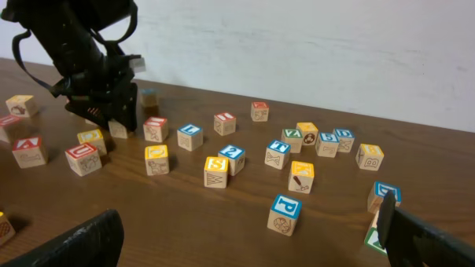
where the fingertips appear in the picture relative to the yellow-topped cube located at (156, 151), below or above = below
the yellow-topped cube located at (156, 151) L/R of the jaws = left
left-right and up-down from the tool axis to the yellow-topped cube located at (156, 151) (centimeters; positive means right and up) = -13.1, -9.1
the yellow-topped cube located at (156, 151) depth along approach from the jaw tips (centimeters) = 24.3
